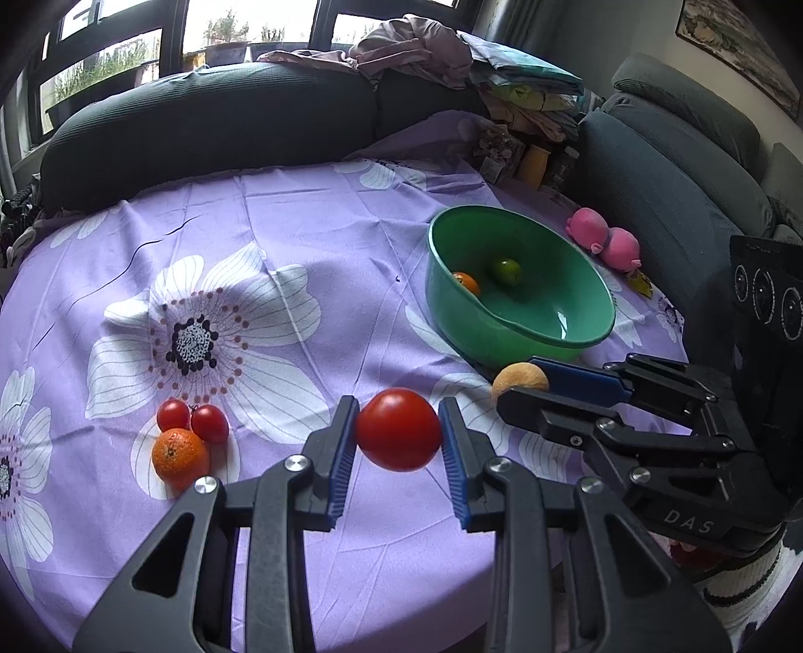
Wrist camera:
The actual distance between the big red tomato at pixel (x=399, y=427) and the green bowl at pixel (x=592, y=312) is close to 28.1cm.
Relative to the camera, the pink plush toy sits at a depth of 51.3cm.
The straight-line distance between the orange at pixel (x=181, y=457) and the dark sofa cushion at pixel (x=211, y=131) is 53.6cm.
